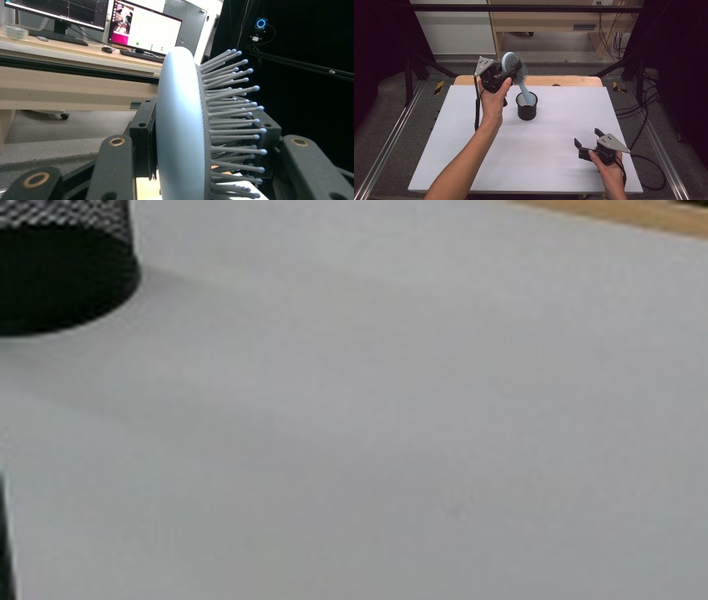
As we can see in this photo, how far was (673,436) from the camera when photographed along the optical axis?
274 millimetres

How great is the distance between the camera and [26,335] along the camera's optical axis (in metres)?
0.308

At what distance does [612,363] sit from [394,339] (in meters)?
0.076

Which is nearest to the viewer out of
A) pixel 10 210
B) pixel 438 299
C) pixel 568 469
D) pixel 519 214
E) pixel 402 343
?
pixel 568 469

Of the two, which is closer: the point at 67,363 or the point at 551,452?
the point at 551,452

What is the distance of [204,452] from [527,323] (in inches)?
5.44

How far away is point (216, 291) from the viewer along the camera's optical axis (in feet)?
1.119

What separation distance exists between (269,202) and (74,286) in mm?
133

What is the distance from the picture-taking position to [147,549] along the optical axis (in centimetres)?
22.3

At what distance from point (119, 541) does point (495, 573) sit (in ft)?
0.318

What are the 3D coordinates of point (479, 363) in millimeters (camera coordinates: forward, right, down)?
(304, 43, -12)

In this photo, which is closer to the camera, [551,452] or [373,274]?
[551,452]

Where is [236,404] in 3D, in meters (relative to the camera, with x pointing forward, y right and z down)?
(0.278, -0.037, 0.001)

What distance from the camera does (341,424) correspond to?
0.272 meters

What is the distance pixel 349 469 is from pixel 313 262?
136mm

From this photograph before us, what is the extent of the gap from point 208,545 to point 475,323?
0.148 m

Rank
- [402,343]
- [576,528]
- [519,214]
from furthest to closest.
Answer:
[519,214] > [402,343] > [576,528]

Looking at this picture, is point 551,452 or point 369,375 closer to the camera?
point 551,452

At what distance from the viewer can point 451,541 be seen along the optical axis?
0.757ft

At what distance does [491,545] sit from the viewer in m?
0.230

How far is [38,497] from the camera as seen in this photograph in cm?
23.7

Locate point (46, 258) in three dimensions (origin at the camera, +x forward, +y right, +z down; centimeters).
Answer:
(29.9, -10.6, -4.9)

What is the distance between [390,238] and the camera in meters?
0.387
